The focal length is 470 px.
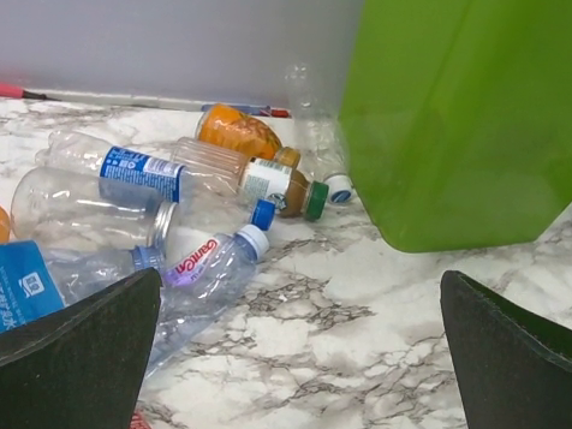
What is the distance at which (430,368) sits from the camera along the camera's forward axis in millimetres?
424

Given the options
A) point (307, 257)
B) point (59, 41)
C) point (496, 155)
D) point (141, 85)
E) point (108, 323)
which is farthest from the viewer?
point (141, 85)

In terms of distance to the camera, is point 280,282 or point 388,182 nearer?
point 280,282

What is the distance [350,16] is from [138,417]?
0.528 metres

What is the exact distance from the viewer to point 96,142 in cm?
48.1

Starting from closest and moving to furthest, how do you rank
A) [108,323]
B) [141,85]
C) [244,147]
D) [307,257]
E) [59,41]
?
1. [108,323]
2. [307,257]
3. [244,147]
4. [59,41]
5. [141,85]

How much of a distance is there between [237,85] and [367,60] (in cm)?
20.6

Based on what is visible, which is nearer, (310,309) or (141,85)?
(310,309)

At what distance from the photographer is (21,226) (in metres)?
0.437

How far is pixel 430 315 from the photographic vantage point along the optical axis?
0.467m

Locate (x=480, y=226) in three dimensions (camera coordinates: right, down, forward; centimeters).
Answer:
(21.9, 1.4, 51.6)

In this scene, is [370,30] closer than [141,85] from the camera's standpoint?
Yes

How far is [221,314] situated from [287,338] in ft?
0.208

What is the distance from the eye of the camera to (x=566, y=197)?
0.517m

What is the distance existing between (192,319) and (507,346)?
1.161ft

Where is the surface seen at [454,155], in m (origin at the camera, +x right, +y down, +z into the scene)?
(0.154, -0.054, 0.421)

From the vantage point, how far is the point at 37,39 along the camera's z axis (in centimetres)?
59.0

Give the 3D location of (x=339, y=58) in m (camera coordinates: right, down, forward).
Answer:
(0.075, -0.217, 0.655)

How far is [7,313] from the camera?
0.318 meters

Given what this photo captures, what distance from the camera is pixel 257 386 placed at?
0.387 meters

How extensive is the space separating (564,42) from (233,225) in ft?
1.132

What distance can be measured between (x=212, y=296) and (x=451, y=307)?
329mm

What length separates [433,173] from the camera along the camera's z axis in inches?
17.40
